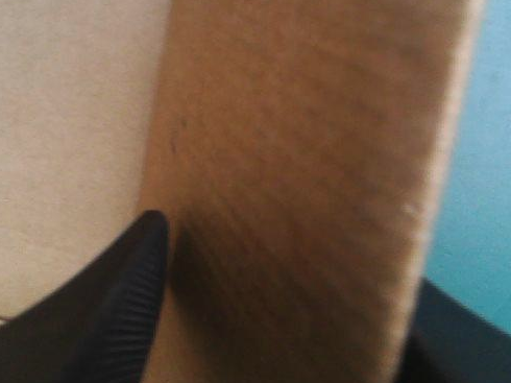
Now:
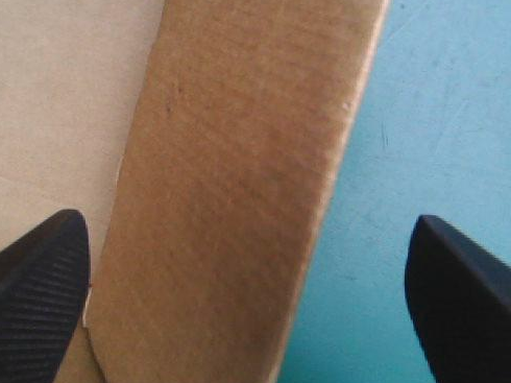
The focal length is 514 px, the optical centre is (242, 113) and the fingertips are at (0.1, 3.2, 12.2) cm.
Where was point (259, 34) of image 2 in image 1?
[265, 55]
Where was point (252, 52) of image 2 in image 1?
[259, 83]
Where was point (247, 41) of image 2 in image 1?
[251, 64]
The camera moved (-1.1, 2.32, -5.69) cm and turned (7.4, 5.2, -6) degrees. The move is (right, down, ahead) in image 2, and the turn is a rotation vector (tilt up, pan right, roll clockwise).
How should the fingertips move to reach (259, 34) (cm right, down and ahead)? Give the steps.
Match in image 1: (265, 55)
Lens distortion: small
Without the rotation = (265, 55) rotated by (-7.4, -5.2, 6) degrees = (221, 122)
Parallax in y = 122 - 34 = 88 px
Pixels from centre = 122 - 113 = 9 px
Depth = (focal length * move down - pixels from centre * move ahead) / parallax = (514 * 2.32 - 9 * (-5.69)) / 88 = (1192.48 - (-51.21)) / 88 = 1243.69 / 88 = 14.1 cm
Right of the camera = (x - centre x) * depth / focal length = (259 - 242) * 14.1 / 514 = 0.5 cm
Down from the camera = (y - centre y) * depth / focal length = (34 - 113) * 14.1 / 514 = -2.2 cm
Offset = (right, down, depth) - fingertips = (0.5, -2.2, 14.1) - (0.1, 3.2, 12.2) = (0.4, -5.4, 1.9) cm
Is that point where the fingertips would close? no
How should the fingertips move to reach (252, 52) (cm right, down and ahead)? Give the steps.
Match in image 1: (259, 83)
Lens distortion: small
Without the rotation = (259, 83) rotated by (-7.4, -5.2, 6) degrees = (212, 149)
Parallax in y = 149 - 52 = 97 px
Pixels from centre = 149 - 113 = 36 px
Depth = (focal length * move down - pixels from centre * move ahead) / parallax = (514 * 2.32 - 36 * (-5.69)) / 97 = (1192.48 - (-204.84)) / 97 = 1397.32 / 97 = 14.4 cm
Right of the camera = (x - centre x) * depth / focal length = (252 - 242) * 14.4 / 514 = 0.3 cm
Down from the camera = (y - centre y) * depth / focal length = (52 - 113) * 14.4 / 514 = -1.7 cm
Offset = (right, down, depth) - fingertips = (0.3, -1.7, 14.4) - (0.1, 3.2, 12.2) = (0.2, -4.9, 2.2) cm
Is that point where the fingertips would close? no
